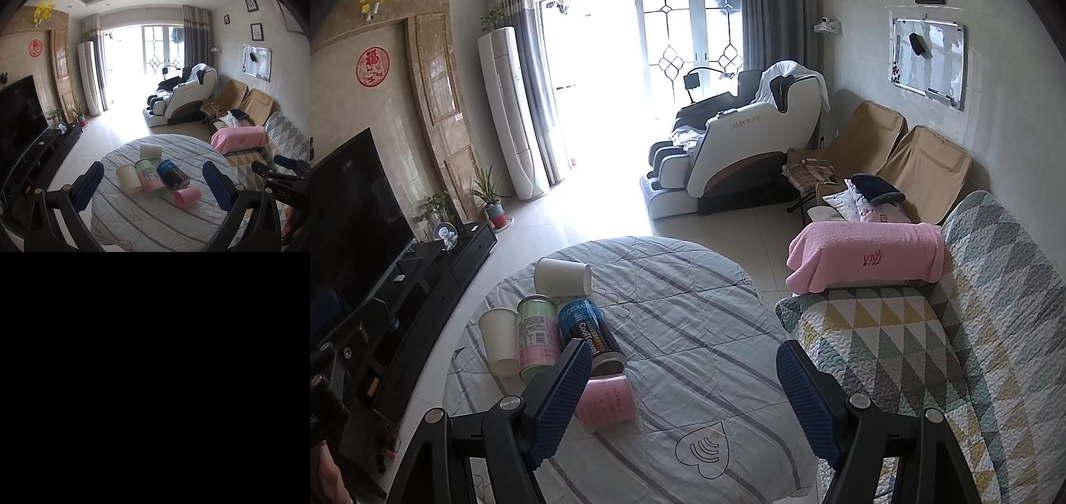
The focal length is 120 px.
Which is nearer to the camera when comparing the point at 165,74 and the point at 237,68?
the point at 237,68

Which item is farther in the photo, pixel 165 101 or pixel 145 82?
pixel 145 82

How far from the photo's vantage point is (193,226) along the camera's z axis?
239mm

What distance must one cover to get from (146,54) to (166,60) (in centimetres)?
52.4

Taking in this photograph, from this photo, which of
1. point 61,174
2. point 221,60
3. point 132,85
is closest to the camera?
point 61,174

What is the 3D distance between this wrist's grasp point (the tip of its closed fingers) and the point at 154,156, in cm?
35.5

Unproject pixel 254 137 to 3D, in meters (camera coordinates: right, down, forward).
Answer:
(0.974, 0.089, 0.823)

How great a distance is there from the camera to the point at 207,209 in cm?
28.0

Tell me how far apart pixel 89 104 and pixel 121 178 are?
258.9 cm

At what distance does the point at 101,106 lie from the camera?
263.4 cm

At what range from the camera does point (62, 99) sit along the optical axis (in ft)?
5.440

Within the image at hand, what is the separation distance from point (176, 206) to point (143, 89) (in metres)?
2.976

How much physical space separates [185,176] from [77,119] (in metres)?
2.438

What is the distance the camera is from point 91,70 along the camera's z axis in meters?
2.103

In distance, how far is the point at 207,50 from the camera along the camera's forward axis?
82.16 inches

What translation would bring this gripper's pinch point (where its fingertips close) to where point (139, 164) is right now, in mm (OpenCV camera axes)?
(-43, 92, 267)

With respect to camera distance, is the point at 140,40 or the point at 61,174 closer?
the point at 61,174

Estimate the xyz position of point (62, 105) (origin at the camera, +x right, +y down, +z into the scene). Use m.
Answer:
(-1.620, -0.403, 1.671)

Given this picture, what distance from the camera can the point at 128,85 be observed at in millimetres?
3097

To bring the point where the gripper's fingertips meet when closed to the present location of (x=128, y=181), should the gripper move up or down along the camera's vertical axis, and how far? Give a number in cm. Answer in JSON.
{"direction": "down", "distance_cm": 13.2}

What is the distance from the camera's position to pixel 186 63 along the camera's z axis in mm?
2282

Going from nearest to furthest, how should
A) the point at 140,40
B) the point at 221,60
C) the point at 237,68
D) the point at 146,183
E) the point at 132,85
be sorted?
the point at 146,183
the point at 237,68
the point at 221,60
the point at 140,40
the point at 132,85

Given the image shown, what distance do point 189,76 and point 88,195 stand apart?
8.197 feet

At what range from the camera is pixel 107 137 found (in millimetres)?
1844

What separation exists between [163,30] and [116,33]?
1.279 m

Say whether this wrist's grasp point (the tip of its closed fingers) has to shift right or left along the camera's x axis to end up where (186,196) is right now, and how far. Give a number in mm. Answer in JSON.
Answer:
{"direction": "right", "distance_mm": 94}

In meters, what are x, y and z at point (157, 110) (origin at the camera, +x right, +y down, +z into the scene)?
(0.091, -0.272, 1.922)
